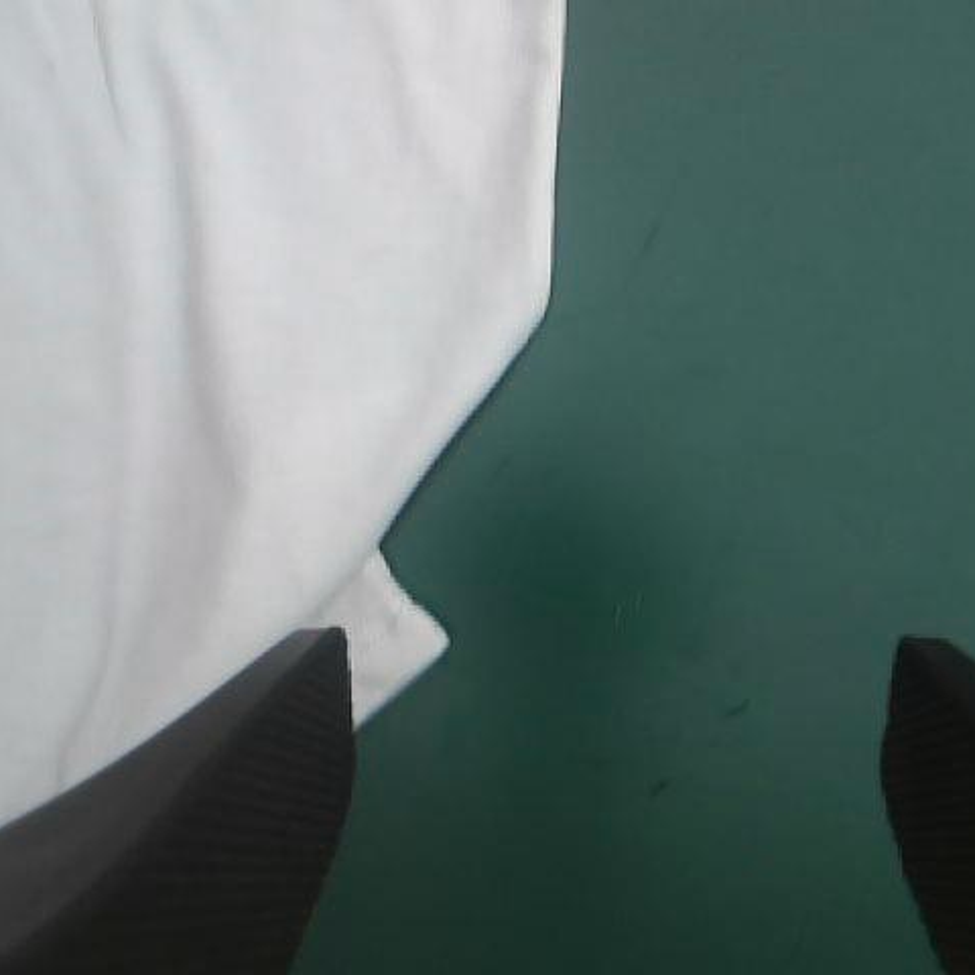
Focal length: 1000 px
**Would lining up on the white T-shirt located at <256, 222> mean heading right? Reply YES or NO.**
NO

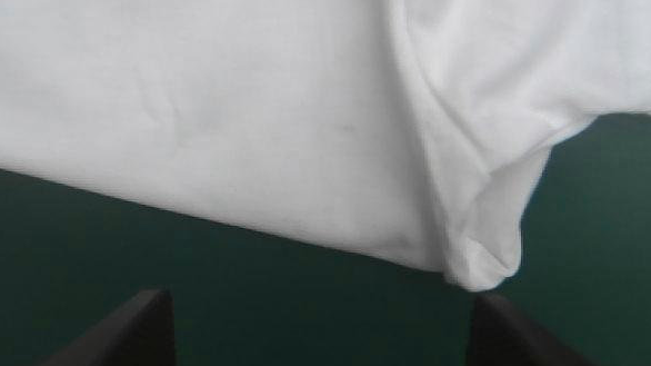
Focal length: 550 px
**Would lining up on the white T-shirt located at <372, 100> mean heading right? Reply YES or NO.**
YES

